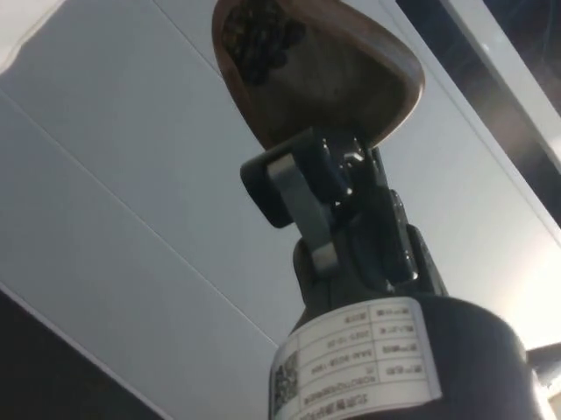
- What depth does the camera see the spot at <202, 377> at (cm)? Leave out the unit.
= 159.8
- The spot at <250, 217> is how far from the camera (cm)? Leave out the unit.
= 142.3
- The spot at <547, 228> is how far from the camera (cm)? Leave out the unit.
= 144.0
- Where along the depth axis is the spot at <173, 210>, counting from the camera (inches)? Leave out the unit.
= 55.6
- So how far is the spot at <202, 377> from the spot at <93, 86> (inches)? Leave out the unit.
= 34.6
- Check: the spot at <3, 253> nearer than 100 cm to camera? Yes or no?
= no
